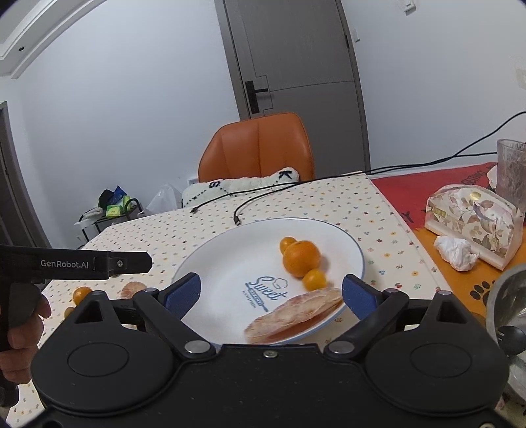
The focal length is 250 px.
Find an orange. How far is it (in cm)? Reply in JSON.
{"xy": [302, 256], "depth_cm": 25.6}
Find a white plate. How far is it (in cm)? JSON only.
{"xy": [240, 260], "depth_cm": 31.2}
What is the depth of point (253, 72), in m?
1.450
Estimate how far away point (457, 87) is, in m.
0.569
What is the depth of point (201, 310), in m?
0.238
